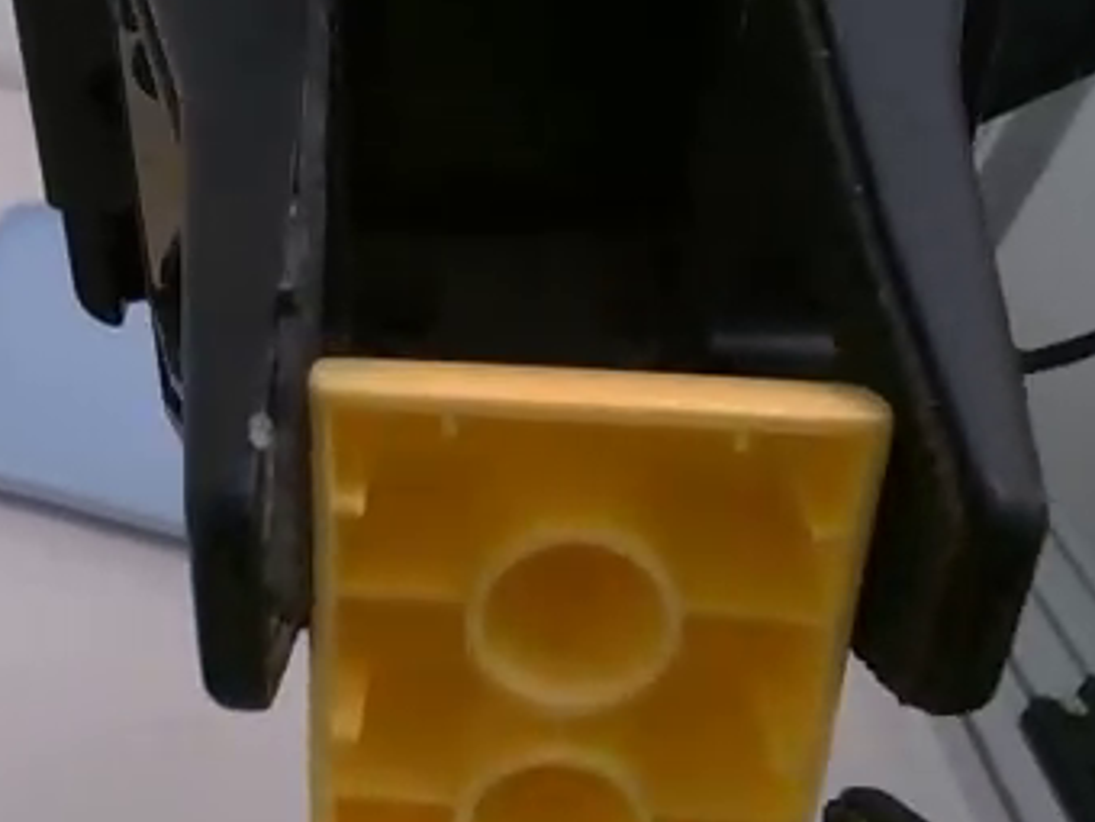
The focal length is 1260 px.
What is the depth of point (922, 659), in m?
0.067
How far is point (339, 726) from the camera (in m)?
0.078
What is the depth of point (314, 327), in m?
0.070
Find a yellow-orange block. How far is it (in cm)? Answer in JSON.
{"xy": [590, 575], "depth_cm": 7.3}
